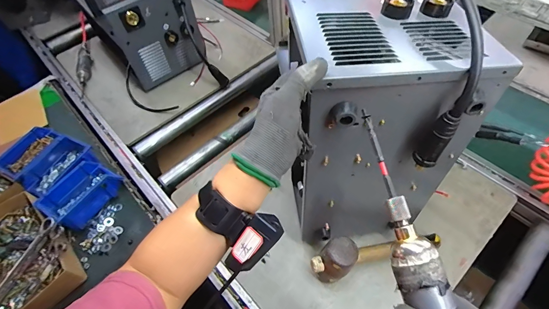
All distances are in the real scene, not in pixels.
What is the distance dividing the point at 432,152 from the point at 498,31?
3.036ft

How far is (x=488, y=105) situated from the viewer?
1.231 feet

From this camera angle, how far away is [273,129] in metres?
0.314

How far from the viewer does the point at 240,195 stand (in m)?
0.326

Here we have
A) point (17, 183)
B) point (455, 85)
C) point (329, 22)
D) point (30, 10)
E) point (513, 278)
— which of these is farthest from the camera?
point (30, 10)

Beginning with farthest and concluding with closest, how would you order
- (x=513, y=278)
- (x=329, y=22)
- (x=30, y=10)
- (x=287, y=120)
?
(x=30, y=10), (x=513, y=278), (x=329, y=22), (x=287, y=120)

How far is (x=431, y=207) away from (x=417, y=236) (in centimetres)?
50.6

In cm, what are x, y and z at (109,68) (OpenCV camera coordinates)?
(-57.4, -29.9, 106.0)

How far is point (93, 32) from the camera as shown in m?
1.208

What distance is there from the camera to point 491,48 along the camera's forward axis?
0.349 m

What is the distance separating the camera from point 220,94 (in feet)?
3.270

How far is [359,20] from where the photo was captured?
398 mm

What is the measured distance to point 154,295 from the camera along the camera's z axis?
30.2cm

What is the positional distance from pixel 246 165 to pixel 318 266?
0.344 meters

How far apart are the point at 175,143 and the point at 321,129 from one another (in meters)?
0.749

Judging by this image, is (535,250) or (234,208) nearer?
(234,208)

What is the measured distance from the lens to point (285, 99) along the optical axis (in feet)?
1.003

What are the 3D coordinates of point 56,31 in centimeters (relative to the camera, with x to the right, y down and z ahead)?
(-87.7, -49.3, 122.4)

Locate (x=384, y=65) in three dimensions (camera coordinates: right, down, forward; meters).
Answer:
(0.120, -0.097, 0.332)

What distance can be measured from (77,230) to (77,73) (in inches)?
22.78

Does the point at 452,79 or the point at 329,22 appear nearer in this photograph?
the point at 452,79

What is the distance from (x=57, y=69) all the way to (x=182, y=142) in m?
0.536

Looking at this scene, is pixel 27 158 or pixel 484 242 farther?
pixel 27 158
